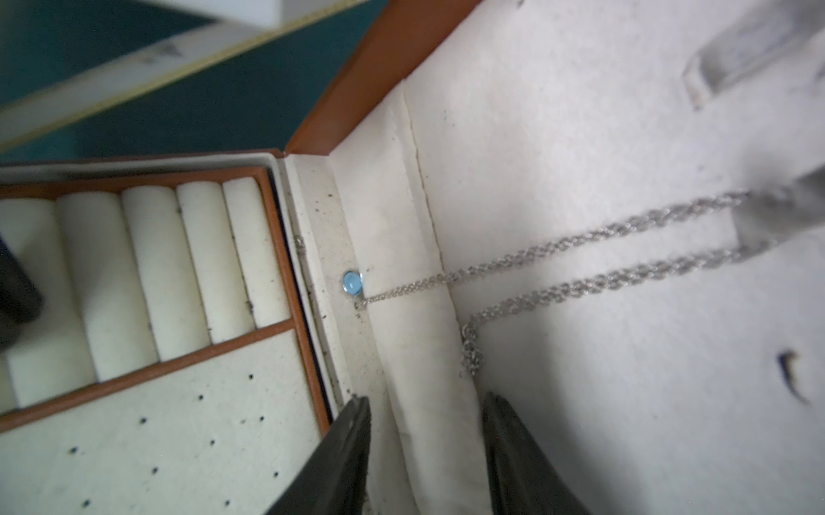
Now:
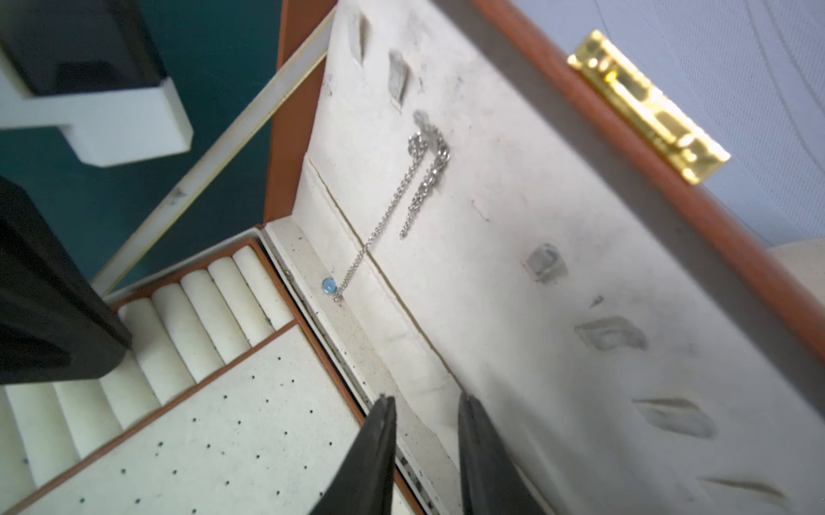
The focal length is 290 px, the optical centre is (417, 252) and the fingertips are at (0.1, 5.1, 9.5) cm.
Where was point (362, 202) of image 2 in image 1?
[476, 208]
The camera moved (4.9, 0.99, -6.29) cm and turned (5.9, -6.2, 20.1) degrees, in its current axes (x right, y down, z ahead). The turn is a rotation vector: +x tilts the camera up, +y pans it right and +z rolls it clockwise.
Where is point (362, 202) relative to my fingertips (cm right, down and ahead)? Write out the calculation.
In image 1: (476, 208)
Lens distortion: small
Without the rotation = (476, 208) rotated by (-5.9, 6.2, -20.1) degrees = (494, 214)
Shift in x = 494 - 362 = 132 px
Pixels from centre = 494 - 417 = 77 px
Depth = (focal length · move right - pixels from centre · move ahead) / shift = (290 · 4.9 - 77 · (-6.29)) / 132 = (1421 - (-484.33)) / 132 = 1905.33 / 132 = 14.4 cm
Right of the camera ≈ -2.8 cm
Down from the camera ≈ -2.3 cm
Offset = (right, down, depth) - fingertips = (-2.8, -2.3, 14.4) - (0.1, 5.1, 9.5) = (-2.9, -7.4, 4.9) cm
Would closing now pinch that exact spot? no
